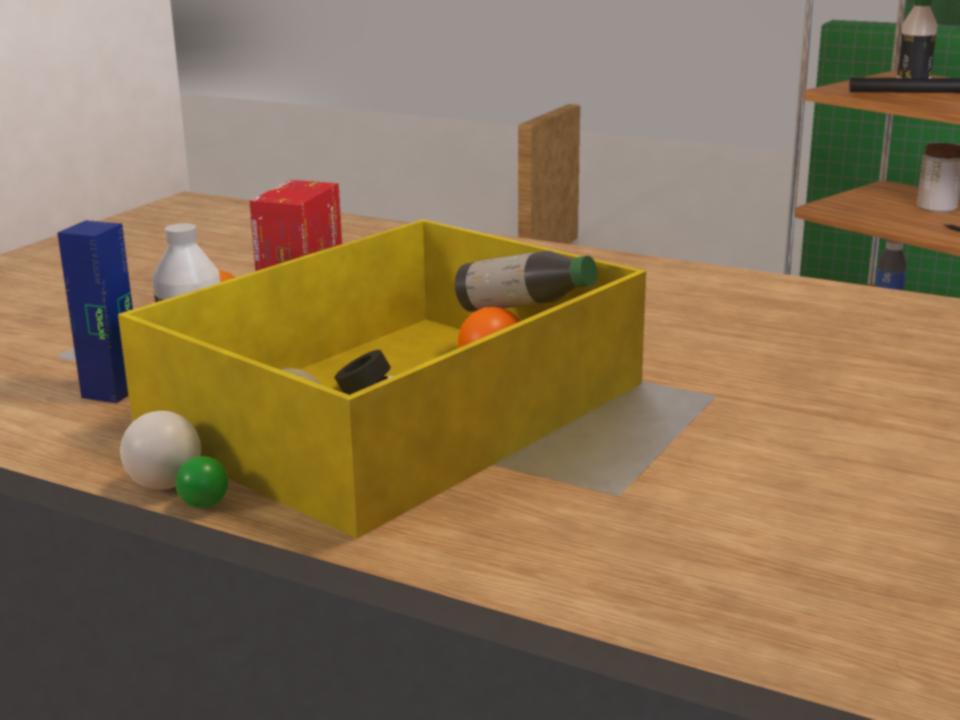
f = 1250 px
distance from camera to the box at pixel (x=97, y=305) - 120.0 cm.
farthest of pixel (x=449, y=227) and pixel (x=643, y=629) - Pixel (x=449, y=227).
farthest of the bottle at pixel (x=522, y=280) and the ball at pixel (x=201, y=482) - The bottle.
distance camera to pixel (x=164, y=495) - 105.8 cm.
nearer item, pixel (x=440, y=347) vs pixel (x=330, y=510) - Pixel (x=330, y=510).
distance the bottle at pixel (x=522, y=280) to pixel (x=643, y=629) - 45.7 cm.
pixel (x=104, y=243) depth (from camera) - 118.7 cm.
